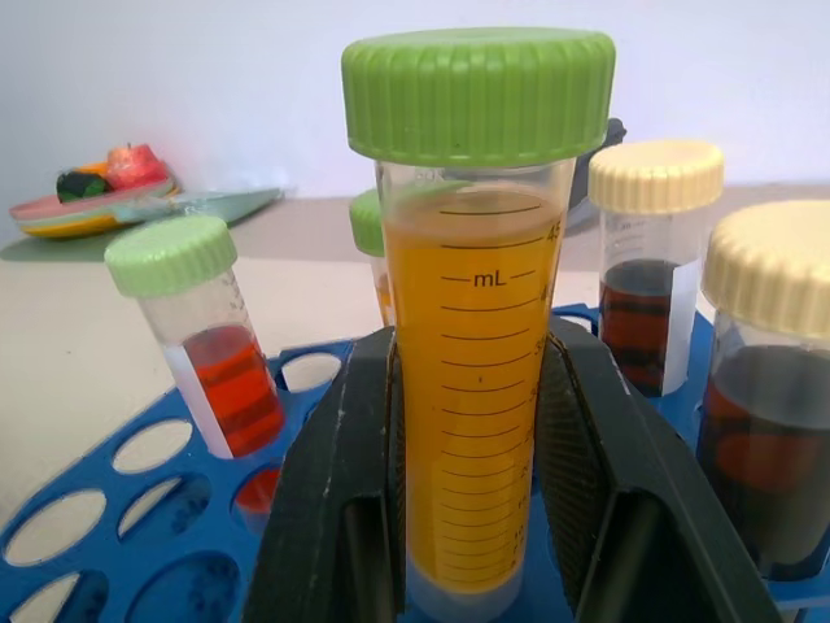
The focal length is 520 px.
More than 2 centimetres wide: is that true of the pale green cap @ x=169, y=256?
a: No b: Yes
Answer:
b
